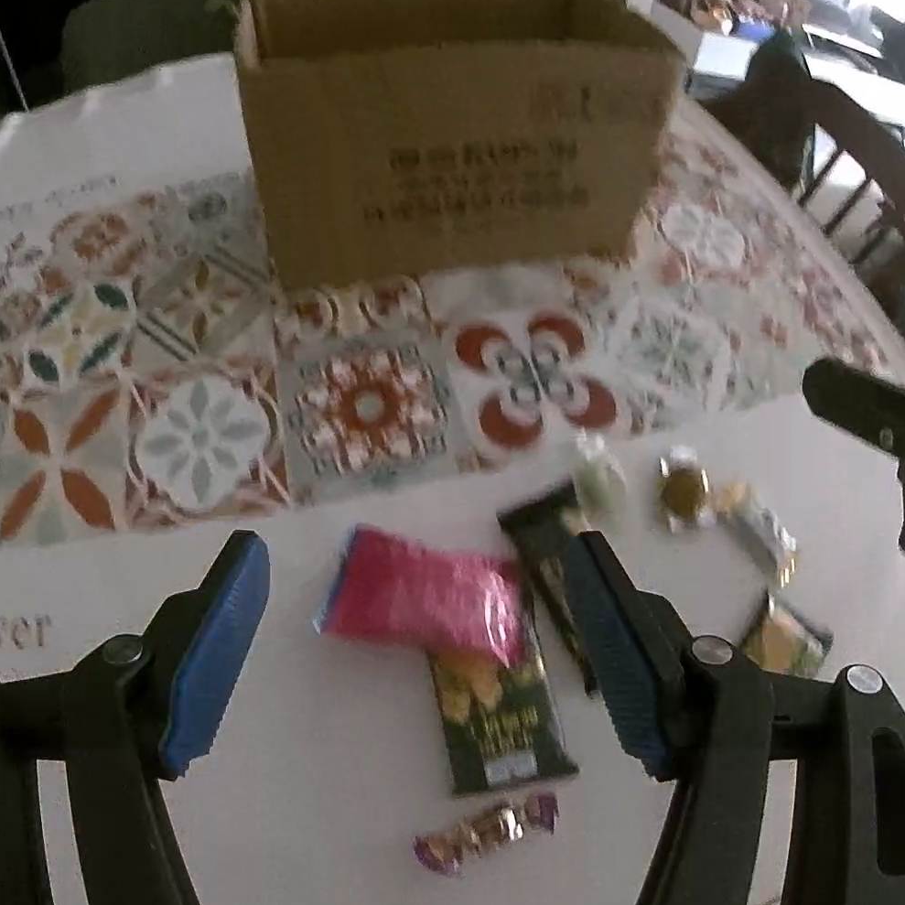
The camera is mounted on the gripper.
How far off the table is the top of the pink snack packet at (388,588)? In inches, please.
Approximately 1.2 inches

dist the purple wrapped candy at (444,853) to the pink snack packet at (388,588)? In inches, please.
Approximately 4.4 inches

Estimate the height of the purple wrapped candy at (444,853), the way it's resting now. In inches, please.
Approximately 0.6 inches

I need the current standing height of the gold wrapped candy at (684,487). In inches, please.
Approximately 0.6 inches

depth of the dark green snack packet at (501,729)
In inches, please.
Approximately 7.6 inches

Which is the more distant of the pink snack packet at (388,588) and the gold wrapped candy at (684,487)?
The gold wrapped candy

